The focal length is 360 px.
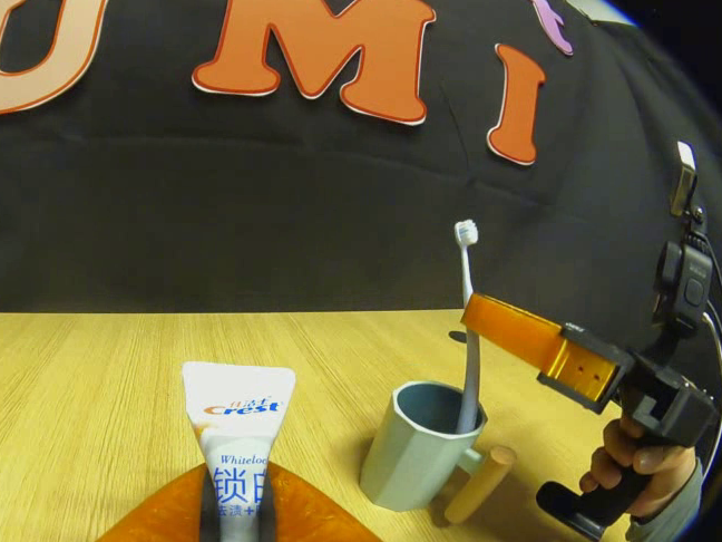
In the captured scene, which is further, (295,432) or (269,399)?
(295,432)

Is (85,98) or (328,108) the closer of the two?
(85,98)

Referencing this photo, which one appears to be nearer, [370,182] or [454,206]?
[370,182]

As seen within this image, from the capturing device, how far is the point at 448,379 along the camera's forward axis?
0.52 m

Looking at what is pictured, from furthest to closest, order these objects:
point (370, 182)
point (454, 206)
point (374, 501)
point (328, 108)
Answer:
point (454, 206)
point (370, 182)
point (328, 108)
point (374, 501)

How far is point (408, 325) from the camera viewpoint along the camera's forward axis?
71.8 centimetres

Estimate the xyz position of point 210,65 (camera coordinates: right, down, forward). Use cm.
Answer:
(-17.2, -33.4, 39.1)

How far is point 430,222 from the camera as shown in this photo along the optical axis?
2.245 ft

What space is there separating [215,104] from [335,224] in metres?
0.29

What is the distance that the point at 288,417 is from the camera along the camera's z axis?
1.173 feet

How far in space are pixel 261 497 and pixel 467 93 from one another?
2.397 ft

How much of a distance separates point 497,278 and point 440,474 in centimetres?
61.0

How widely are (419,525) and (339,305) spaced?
488mm

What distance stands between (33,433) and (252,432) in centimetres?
30.0

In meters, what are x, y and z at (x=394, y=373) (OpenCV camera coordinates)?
(0.057, 0.165, 0.508)

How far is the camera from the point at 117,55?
1.049ft

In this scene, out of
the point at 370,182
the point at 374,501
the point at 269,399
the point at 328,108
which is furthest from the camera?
the point at 370,182

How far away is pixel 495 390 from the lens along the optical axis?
0.51 metres

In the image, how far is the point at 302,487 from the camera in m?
0.10

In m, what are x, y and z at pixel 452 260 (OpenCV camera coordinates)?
(0.201, -0.029, 0.758)

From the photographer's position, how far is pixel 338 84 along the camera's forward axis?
0.49 meters

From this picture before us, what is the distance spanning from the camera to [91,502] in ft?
0.53

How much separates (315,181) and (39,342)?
0.51m
